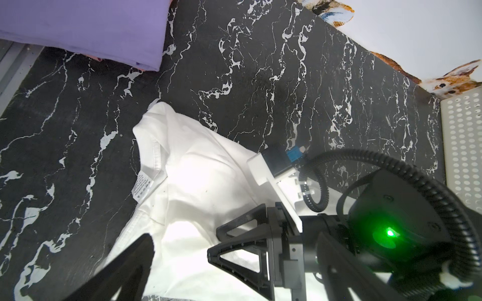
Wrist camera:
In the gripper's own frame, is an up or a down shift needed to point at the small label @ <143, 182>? down
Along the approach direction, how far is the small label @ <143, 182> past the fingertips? 116 millimeters
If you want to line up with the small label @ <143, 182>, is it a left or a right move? left
